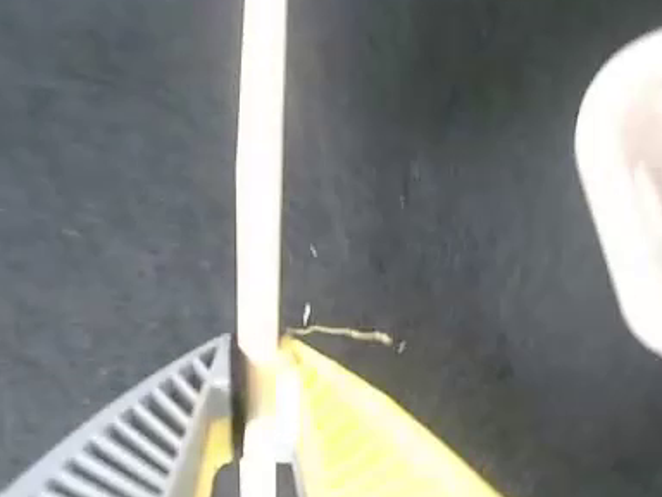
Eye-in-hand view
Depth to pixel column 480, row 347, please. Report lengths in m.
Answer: 0.189 metres
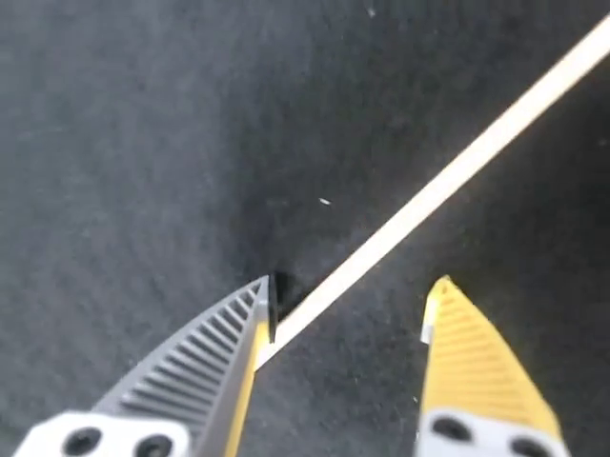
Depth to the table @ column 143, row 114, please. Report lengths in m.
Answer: 0.104 metres
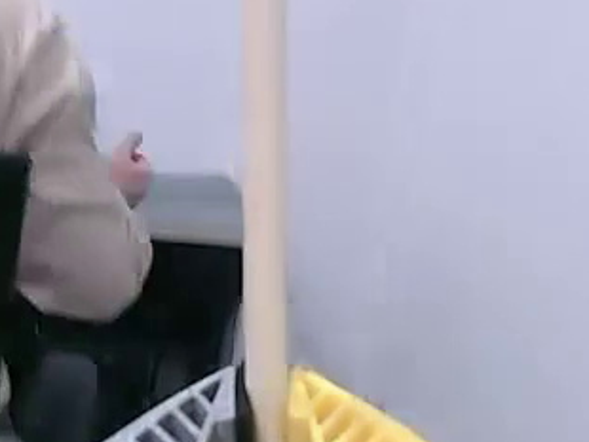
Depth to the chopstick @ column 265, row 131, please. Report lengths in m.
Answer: 0.129 metres
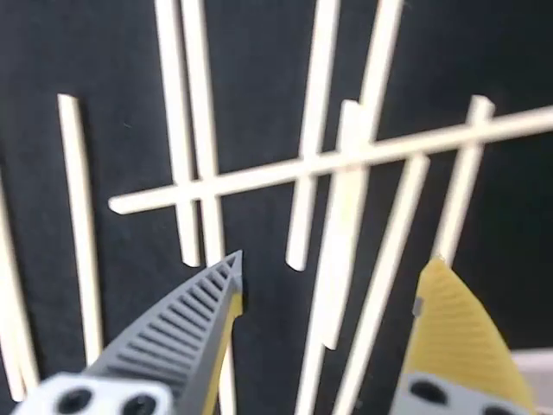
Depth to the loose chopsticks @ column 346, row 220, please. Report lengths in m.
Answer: 0.157 metres
